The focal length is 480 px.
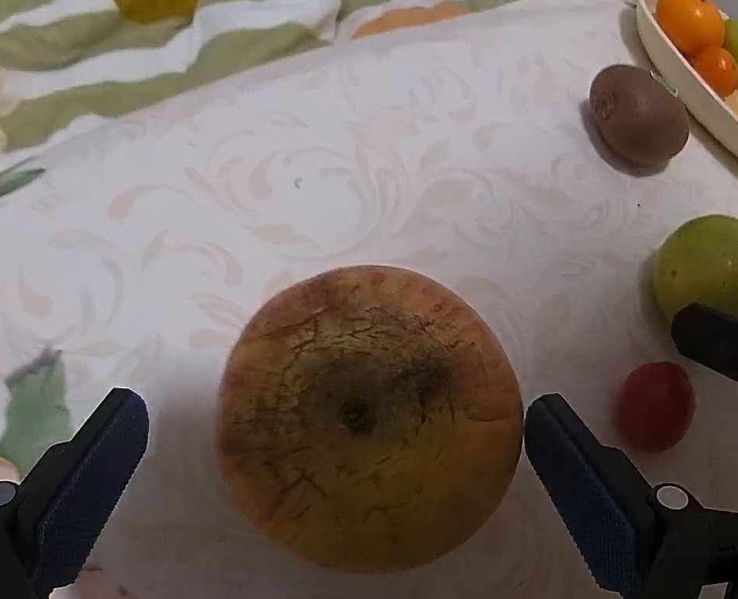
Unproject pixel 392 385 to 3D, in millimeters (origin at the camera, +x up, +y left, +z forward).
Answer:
(-16, -5, 90)

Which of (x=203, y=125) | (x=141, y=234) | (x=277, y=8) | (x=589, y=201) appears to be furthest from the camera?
(x=277, y=8)

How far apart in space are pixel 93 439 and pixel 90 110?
15.96 inches

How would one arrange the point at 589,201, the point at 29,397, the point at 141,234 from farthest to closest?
the point at 589,201
the point at 141,234
the point at 29,397

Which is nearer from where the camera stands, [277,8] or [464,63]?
[464,63]

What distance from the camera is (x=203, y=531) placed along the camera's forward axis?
0.406 ft

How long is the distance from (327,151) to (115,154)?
86 mm

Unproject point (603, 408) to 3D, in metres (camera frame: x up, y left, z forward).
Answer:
(-0.042, -0.088, 0.160)

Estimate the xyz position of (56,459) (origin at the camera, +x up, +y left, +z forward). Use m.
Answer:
(-0.033, 0.060, 0.074)

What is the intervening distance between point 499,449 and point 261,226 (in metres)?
0.11

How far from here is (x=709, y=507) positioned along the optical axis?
152 mm

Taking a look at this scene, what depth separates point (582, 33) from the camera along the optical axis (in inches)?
10.08

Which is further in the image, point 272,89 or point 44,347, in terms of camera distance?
point 272,89

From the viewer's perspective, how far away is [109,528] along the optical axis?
0.12m

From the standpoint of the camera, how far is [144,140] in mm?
169

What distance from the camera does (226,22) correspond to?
38.4 centimetres

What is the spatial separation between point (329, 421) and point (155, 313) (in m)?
0.09

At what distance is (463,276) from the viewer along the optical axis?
0.17 metres

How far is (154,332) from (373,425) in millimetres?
89

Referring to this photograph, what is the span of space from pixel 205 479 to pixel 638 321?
0.569 ft

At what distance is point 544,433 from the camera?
4.07 inches

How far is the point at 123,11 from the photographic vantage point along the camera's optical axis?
40.6cm

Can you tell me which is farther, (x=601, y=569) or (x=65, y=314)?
(x=65, y=314)
